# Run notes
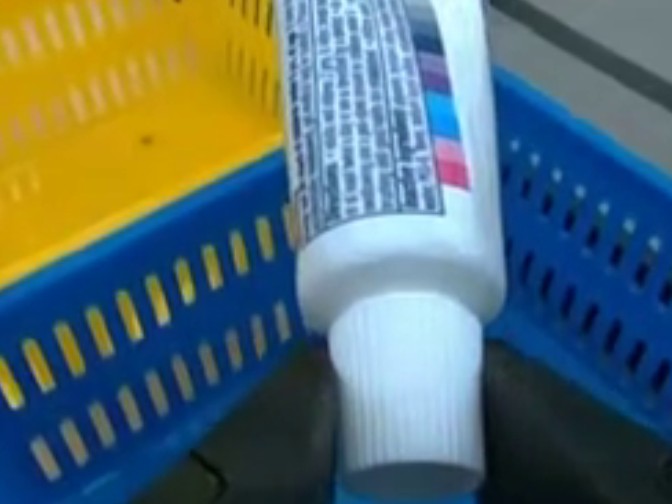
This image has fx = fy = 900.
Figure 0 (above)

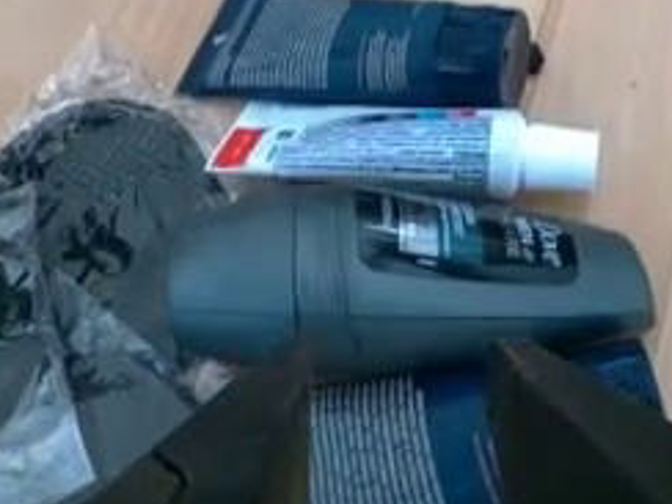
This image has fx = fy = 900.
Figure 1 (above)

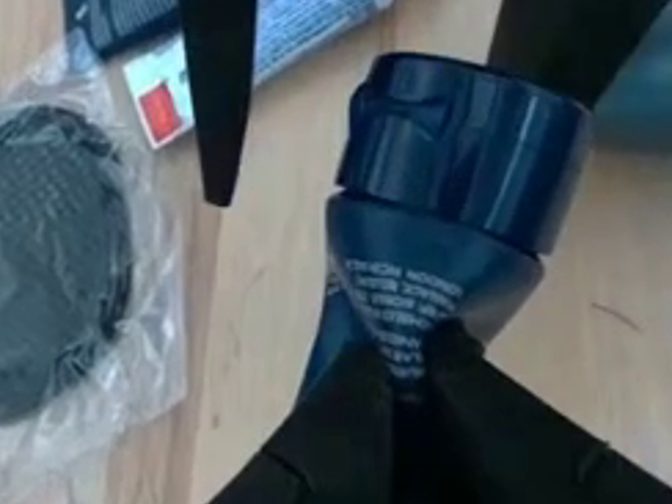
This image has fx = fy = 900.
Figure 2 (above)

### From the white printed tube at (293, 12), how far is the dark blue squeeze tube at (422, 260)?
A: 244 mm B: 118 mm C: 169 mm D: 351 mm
C: 169 mm

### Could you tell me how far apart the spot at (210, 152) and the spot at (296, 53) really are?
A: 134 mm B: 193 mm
A: 134 mm

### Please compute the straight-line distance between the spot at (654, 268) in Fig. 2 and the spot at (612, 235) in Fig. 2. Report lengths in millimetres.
13 mm

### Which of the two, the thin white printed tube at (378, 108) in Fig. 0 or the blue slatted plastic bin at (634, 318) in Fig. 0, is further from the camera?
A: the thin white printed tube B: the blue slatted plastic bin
B: the blue slatted plastic bin

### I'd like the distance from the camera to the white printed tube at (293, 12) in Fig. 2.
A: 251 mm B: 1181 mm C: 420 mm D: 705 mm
A: 251 mm

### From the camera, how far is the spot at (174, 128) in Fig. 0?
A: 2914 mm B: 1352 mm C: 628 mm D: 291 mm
D: 291 mm

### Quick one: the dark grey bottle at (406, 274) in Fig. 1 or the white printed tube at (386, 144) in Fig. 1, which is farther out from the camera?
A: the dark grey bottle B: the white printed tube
B: the white printed tube

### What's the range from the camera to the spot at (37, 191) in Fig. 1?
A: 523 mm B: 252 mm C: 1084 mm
B: 252 mm

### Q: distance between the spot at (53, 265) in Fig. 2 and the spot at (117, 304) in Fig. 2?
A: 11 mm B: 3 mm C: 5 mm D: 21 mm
D: 21 mm

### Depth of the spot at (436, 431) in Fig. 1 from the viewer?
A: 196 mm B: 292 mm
A: 196 mm

